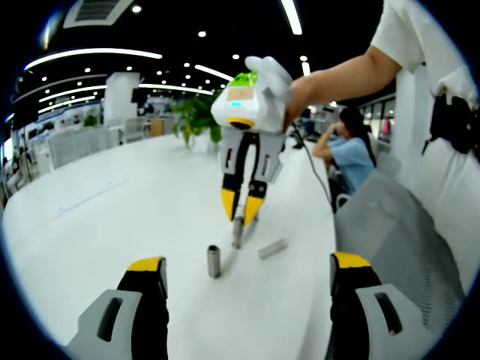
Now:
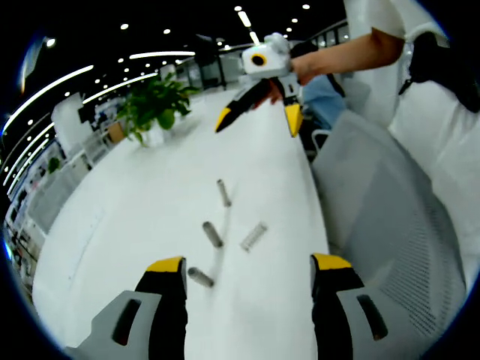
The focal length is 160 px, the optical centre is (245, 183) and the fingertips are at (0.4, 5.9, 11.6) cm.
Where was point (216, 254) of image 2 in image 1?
[232, 253]
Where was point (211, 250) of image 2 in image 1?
[229, 248]
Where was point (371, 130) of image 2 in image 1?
[393, 187]
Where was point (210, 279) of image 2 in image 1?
[219, 270]
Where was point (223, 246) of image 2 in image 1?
[240, 250]
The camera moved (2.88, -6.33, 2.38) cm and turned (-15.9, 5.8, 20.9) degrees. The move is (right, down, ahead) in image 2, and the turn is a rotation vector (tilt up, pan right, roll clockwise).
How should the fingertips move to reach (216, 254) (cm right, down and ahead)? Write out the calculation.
In image 1: (232, 253)
Lens distortion: small
With the camera's turn undone = (232, 253) rotated by (15.9, -5.8, -20.9) degrees = (234, 209)
Shift in y = 209 − 254 = -45 px
Pixels from centre = 209 − 183 = 26 px
Depth = (focal length × move down − pixels from centre × move ahead) ÷ shift = (160 × (-6.33) − 26 × 2.38) ÷ (-45) = (-1012.8 − 61.88) ÷ (-45) = -1074.68 ÷ (-45) = 23.9 cm
Right of the camera ≈ -4.7 cm
Down from the camera ≈ 11.5 cm
From the fingertips = (right, down, depth) − fingertips = (-4.7, 11.5, 23.9) − (0.4, 5.9, 11.6) = (-5.1, 5.6, 12.3) cm
Between the fingers? no
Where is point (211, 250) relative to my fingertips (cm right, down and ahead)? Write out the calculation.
In image 1: (229, 248)
Lens distortion: small
With the camera's turn undone = (229, 248) rotated by (15.9, -5.8, -20.9) degrees = (230, 206)
Shift in y = 206 − 250 = -44 px
Pixels from centre = 206 − 183 = 23 px
Depth = (focal length × move down − pixels from centre × move ahead) ÷ shift = (160 × (-6.33) − 23 × 2.38) ÷ (-44) = (-1012.8 − 54.74) ÷ (-44) = -1067.54 ÷ (-44) = 24.3 cm
Right of the camera ≈ -5.5 cm
Down from the camera ≈ 11.0 cm
From the fingertips = (right, down, depth) − fingertips = (-5.5, 11.0, 24.3) − (0.4, 5.9, 11.6) = (-5.9, 5.1, 12.7) cm
Between the fingers? no
